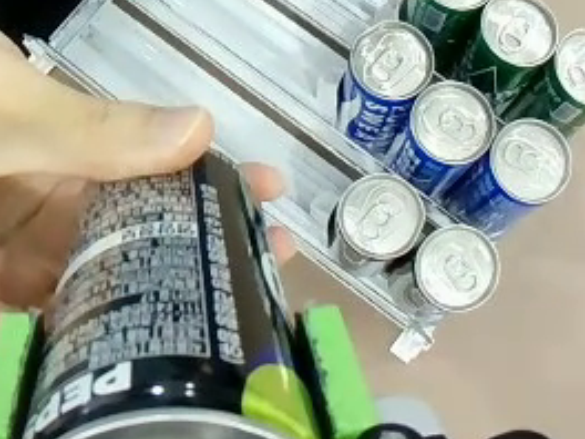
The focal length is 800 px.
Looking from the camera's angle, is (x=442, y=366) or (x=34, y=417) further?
(x=442, y=366)

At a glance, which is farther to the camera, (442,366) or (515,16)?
(442,366)

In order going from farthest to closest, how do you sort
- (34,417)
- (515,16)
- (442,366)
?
(442,366), (515,16), (34,417)

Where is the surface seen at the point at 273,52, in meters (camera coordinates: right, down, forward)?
(-0.014, -0.131, 0.616)

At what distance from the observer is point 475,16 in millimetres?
492

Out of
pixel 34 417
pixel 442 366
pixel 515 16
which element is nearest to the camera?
pixel 34 417

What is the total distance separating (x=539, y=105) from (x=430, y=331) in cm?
18.5

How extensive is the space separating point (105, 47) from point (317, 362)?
52.8cm

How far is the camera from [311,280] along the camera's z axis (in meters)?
0.597

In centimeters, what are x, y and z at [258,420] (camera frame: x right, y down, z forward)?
(-0.4, 2.8, 10.8)

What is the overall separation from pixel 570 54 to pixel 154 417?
1.444 feet

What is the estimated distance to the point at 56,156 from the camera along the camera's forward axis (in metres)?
0.187

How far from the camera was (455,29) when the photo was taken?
50.2cm

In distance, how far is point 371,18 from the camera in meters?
0.624

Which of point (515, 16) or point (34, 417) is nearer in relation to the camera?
point (34, 417)

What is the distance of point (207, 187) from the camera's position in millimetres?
176

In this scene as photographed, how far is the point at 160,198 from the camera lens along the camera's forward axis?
160 millimetres

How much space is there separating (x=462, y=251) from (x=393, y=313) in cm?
12.0

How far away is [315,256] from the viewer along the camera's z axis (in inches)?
23.26

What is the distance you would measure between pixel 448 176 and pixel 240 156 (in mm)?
178

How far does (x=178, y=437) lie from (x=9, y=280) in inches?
5.25

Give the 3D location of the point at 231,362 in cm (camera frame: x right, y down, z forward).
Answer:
(-0.9, 2.1, 11.6)

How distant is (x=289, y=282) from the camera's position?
0.597m
